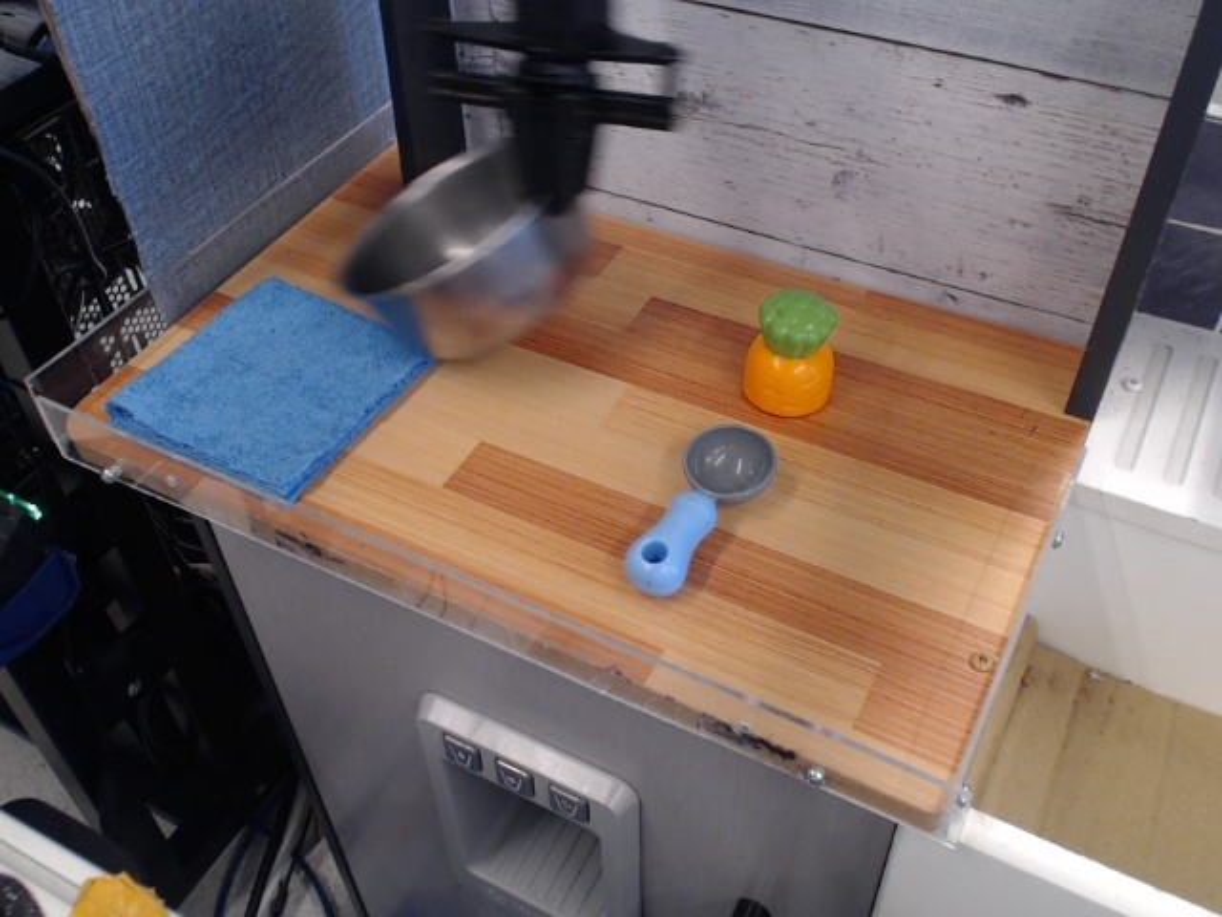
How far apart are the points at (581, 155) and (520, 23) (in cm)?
5.4
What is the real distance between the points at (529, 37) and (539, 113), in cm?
3.2
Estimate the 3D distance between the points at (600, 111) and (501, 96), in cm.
4.0
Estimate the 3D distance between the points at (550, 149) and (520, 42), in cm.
5.1
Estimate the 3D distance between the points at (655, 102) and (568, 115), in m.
0.035
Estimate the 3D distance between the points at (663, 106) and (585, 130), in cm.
3.2
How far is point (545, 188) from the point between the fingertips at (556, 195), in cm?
0.6
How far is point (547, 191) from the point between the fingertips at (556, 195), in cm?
0.6
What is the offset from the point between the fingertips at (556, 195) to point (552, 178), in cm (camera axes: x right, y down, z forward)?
-0.2, -0.9, 0.6
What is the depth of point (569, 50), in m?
0.442
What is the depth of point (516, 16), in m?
0.443
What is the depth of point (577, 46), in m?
0.441
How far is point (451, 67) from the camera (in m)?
0.473
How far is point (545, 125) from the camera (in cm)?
47.6
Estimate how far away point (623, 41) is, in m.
0.455
